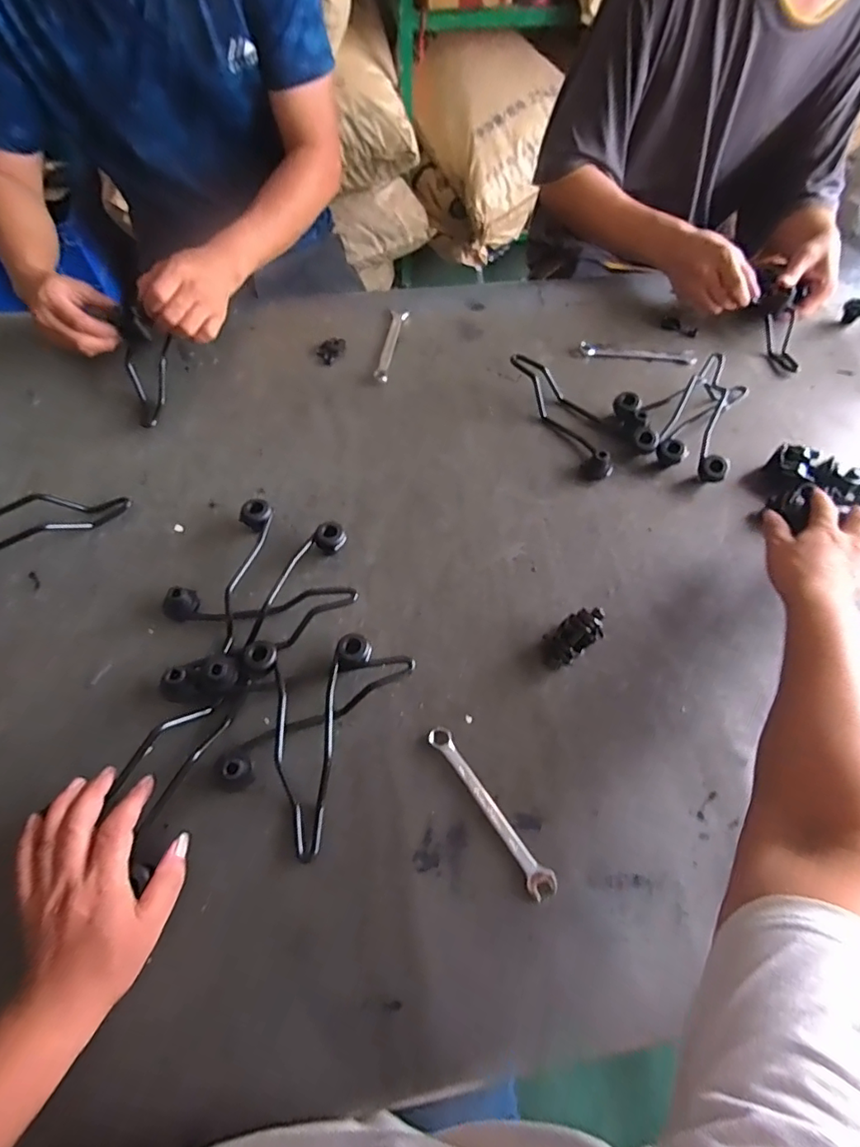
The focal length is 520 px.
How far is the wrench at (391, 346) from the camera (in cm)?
74.0
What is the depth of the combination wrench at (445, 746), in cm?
48.0
